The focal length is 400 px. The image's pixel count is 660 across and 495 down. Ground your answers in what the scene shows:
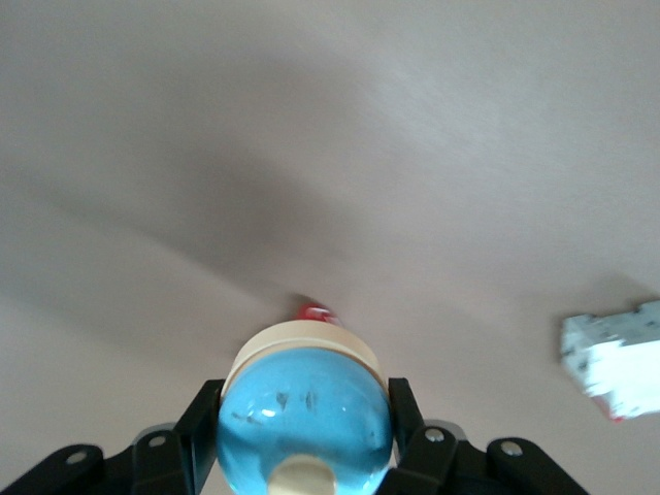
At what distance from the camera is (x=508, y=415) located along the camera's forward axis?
0.327 meters

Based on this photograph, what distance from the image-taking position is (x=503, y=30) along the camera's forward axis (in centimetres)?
22.6

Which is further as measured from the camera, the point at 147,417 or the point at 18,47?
the point at 147,417

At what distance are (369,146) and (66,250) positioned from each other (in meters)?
0.225

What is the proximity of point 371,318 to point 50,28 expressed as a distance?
273 mm

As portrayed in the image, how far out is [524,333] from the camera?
0.299 metres

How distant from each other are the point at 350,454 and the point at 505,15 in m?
0.238

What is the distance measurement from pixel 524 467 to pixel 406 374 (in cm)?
22.4

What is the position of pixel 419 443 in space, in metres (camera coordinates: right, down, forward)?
(0.024, 0.053, 0.108)

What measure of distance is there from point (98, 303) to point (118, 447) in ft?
0.480

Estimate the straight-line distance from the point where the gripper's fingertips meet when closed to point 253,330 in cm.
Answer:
14.8

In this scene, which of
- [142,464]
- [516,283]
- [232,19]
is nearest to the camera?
[142,464]

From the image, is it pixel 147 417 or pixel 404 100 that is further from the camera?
pixel 147 417

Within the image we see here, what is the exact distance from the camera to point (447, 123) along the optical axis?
24.5cm

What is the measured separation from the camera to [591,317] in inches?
11.42

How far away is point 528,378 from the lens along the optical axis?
0.314 m

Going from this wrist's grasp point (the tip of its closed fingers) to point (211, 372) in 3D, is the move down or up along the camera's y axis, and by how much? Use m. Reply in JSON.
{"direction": "down", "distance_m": 0.039}

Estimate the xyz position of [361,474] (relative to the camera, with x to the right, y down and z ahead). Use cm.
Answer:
(0.9, 6.9, 12.2)

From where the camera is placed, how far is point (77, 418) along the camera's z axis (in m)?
0.340

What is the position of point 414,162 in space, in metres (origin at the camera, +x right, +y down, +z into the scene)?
(0.052, -0.055, 0.254)

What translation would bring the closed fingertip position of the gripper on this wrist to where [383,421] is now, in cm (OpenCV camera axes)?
(2.7, -0.4, -3.6)

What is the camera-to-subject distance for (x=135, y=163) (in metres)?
0.258

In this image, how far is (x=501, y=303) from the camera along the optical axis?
0.290 metres

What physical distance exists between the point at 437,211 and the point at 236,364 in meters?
0.175

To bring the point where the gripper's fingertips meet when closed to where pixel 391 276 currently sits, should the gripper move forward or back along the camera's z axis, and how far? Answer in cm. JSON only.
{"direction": "forward", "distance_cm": 12.0}

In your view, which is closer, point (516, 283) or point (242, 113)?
point (242, 113)

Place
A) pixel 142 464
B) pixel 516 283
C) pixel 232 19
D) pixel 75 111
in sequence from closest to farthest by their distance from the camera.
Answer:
pixel 142 464, pixel 232 19, pixel 75 111, pixel 516 283
